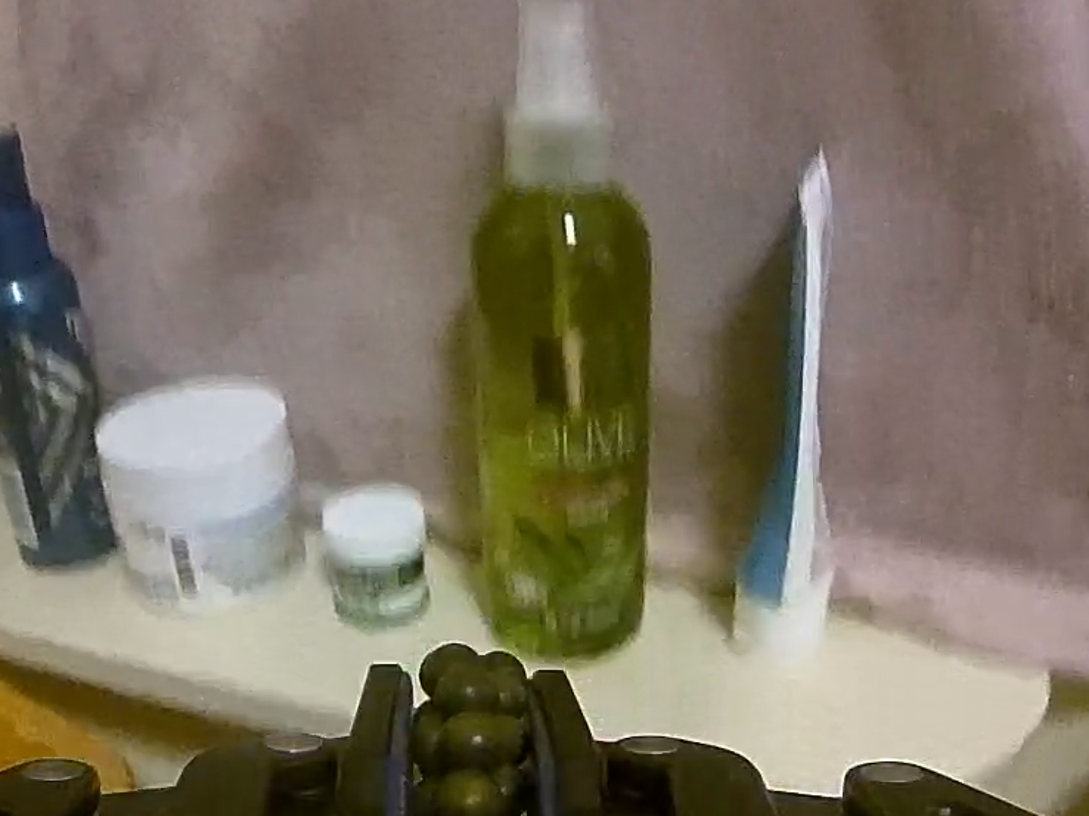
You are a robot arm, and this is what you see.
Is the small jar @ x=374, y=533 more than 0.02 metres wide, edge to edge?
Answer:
yes
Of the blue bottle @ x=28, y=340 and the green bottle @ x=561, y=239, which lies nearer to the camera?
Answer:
the green bottle
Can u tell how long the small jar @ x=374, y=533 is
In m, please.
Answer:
0.046 metres
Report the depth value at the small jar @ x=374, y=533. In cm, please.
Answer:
34.0 centimetres
